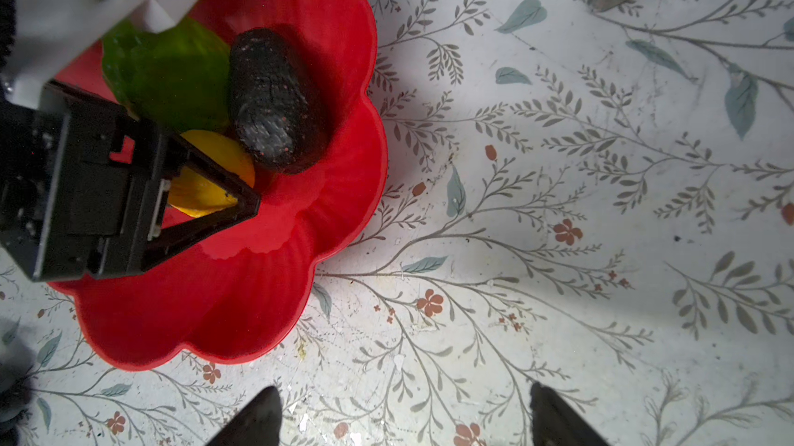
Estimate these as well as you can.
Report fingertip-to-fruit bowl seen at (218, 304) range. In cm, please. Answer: ~15.5 centimeters
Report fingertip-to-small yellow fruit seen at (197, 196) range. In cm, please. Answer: ~16.5 centimeters
